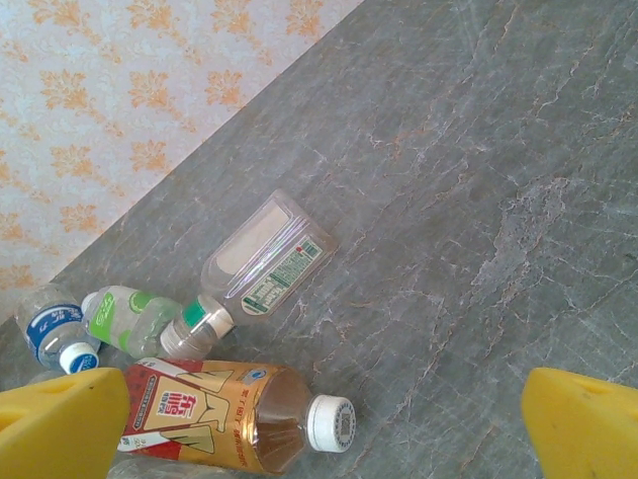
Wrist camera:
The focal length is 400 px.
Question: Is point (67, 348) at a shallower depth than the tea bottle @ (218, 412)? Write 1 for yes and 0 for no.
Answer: 0

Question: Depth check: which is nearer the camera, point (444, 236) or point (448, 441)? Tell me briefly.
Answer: Pretty sure it's point (448, 441).

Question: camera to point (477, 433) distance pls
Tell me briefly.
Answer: That's 22.1 centimeters.

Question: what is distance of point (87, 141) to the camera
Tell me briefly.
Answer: It's about 51.7 centimeters away.

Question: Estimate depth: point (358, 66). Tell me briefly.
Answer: Approximately 45.9 centimeters.

